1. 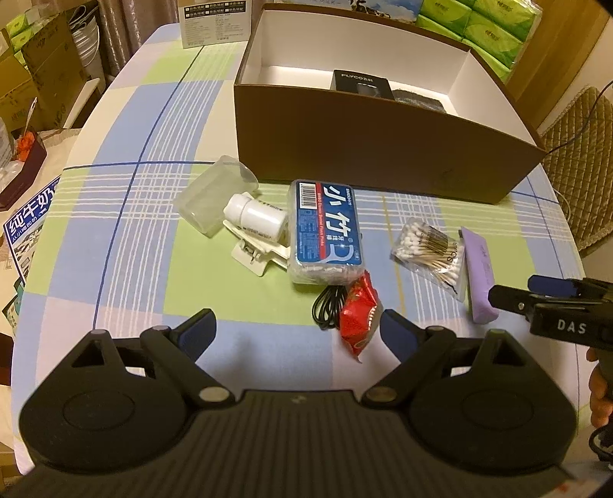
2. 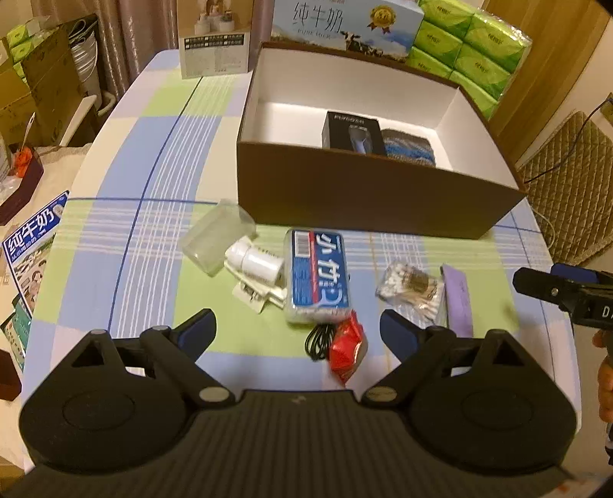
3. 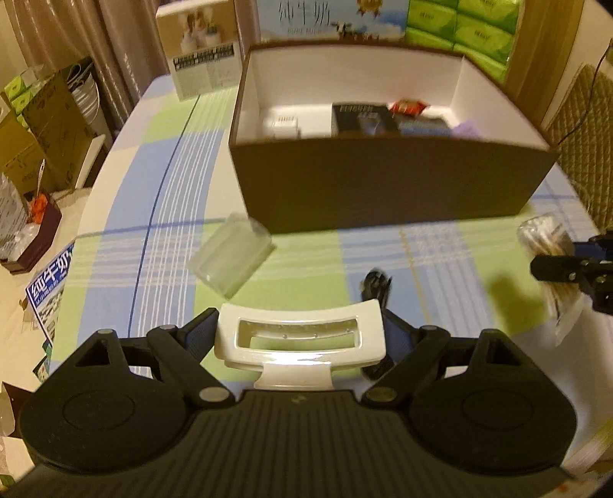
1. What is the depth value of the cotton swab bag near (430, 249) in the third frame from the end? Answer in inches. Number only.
10.0
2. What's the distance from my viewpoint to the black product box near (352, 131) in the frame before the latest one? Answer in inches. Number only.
14.1
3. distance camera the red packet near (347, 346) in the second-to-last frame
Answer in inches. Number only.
9.2
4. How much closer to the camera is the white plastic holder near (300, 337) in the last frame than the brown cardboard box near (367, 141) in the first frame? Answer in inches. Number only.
4.0
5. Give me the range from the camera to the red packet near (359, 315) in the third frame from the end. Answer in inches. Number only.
8.1
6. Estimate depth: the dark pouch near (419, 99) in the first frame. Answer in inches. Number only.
14.1
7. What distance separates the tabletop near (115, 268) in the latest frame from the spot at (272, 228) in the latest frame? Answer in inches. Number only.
7.5
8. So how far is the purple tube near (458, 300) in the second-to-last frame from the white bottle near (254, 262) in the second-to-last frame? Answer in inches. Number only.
9.1
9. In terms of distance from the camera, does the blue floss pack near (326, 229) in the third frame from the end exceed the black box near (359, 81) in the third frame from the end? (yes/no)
no
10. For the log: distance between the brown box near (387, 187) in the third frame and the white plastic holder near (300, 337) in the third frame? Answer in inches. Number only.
6.5
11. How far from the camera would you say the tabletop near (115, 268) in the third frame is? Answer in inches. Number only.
11.1
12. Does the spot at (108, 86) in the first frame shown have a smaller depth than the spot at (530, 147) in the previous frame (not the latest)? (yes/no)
no
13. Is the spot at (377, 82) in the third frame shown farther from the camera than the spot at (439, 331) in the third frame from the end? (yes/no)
yes
